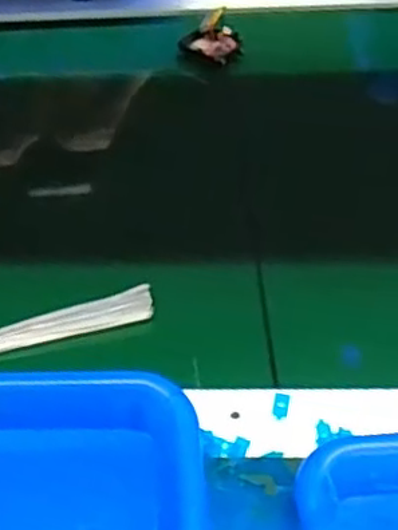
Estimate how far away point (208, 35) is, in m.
0.59
